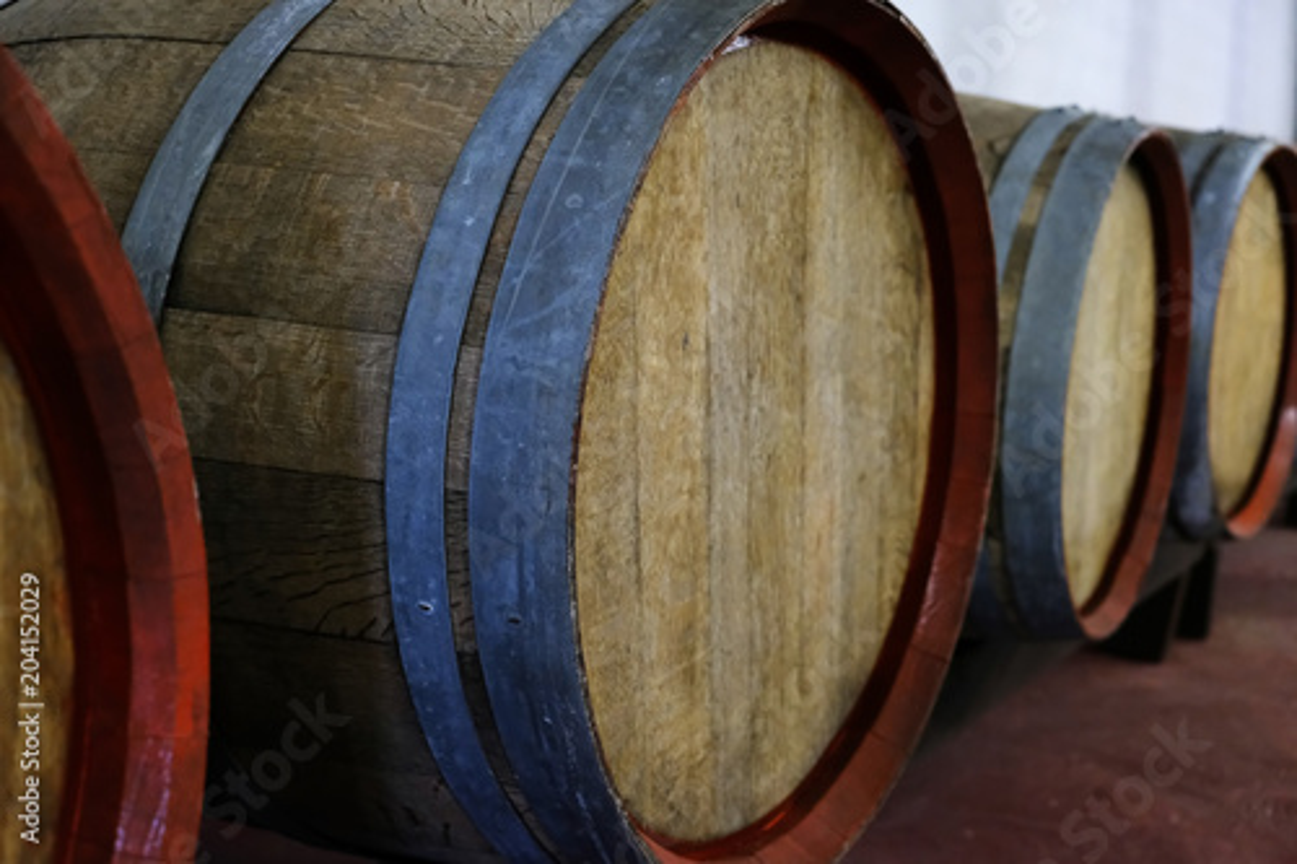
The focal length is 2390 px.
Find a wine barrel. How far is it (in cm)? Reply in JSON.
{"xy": [1082, 361], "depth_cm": 259.1}
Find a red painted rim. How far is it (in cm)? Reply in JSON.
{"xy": [1163, 387], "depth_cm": 281.9}
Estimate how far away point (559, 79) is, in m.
1.783
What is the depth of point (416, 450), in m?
1.739
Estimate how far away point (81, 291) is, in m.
1.521
